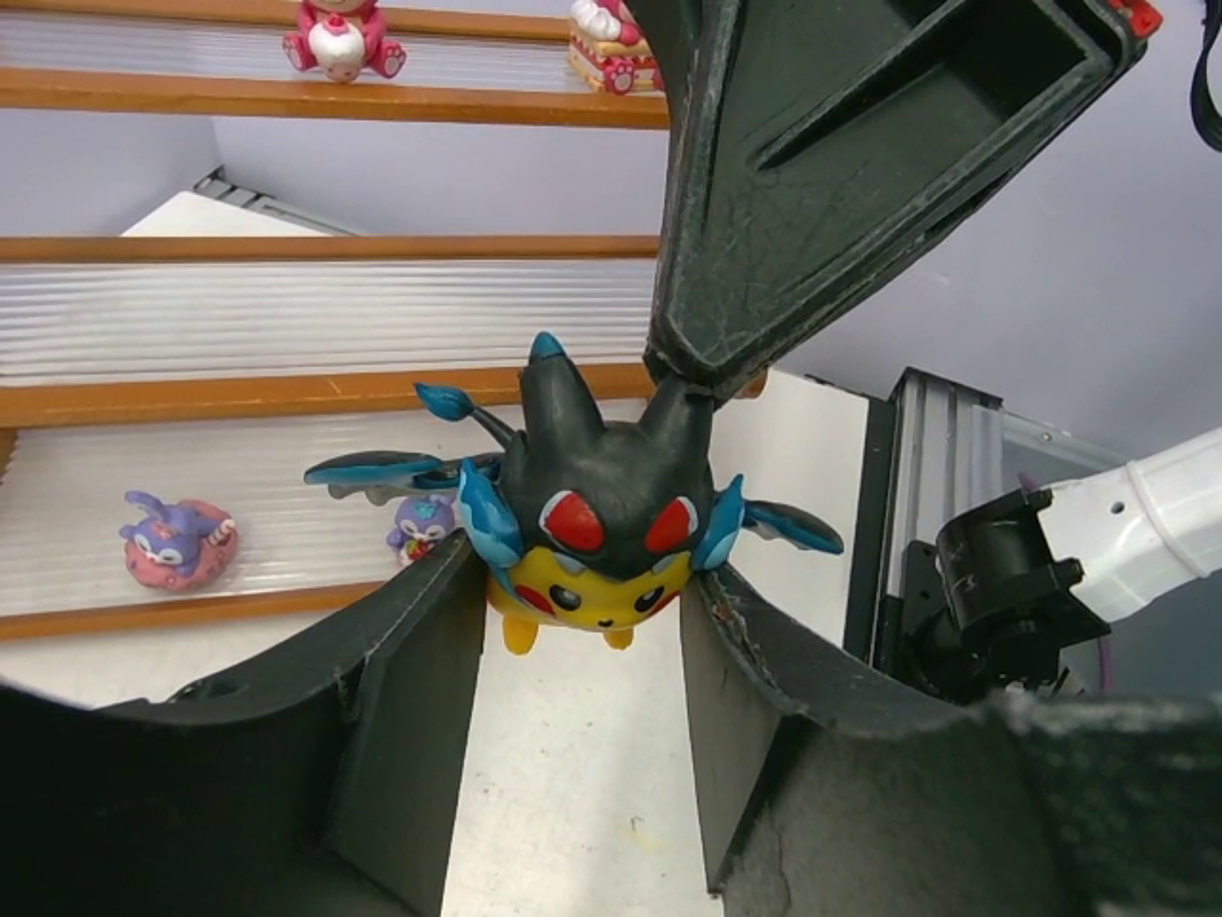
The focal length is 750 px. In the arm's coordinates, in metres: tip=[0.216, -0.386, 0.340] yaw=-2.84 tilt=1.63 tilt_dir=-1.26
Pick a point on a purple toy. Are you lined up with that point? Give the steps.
Purple toy: at (180, 549)
Going straight down, the gripper lands: below the image
Error right in the image: about -0.212 m
Error up in the image: about 0.167 m
Image right, in the arm's axes = (cos(yaw), sin(yaw)) = (cos(-2.84), sin(-2.84)) = (-0.955, -0.297)
Image up, in the arm's axes = (-sin(yaw), cos(yaw)) = (0.297, -0.955)
Move = error right * image right + error up * image up = -0.212 * (-0.955, -0.297) + 0.167 * (0.297, -0.955) = (0.252, -0.097) m
New position = tip + move = (0.216, -0.386) + (0.252, -0.097) = (0.468, -0.483) m
Distance to move = sqrt(0.252^2 + (-0.097)^2) = 0.270 m
Lined up (within 0.02 m)? 0.270 >= 0.02, so no
